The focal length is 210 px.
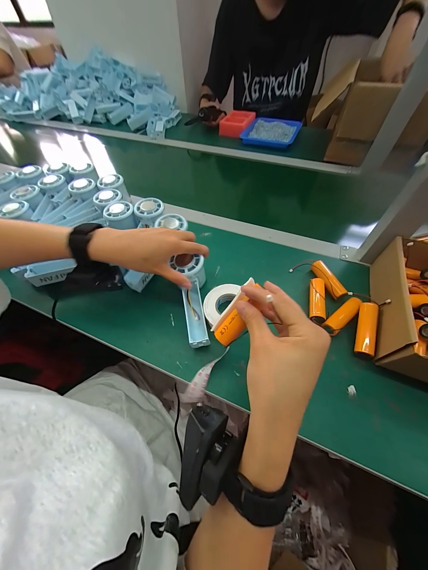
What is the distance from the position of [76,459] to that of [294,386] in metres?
0.190

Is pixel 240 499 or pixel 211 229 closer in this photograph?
pixel 240 499

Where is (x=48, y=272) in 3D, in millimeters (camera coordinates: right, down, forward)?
(-271, -21, 336)

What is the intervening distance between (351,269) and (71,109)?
3.831ft

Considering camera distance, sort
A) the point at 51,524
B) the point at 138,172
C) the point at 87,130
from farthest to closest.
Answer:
the point at 138,172
the point at 87,130
the point at 51,524

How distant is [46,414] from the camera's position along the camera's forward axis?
17.7 cm

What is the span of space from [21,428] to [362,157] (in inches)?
32.37

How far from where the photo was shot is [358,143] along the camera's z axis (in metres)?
0.543

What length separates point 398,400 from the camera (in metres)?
0.254

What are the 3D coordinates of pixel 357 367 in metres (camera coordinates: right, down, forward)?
(0.192, 0.110, 0.274)

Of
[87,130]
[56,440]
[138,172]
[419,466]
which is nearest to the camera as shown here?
[56,440]

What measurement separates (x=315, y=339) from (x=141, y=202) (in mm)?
392

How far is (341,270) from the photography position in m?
0.389

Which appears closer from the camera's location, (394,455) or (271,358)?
(271,358)

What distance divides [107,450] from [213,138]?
2.989ft

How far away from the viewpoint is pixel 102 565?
0.123m

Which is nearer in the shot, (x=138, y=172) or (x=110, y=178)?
(x=110, y=178)

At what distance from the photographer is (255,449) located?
0.144 meters

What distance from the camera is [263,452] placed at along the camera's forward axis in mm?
142

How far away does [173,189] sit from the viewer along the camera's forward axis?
1.229m

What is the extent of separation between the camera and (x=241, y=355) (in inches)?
11.30

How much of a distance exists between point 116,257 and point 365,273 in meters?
0.413

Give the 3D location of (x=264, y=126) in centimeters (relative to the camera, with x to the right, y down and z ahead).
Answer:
(18.6, -58.1, 75.3)
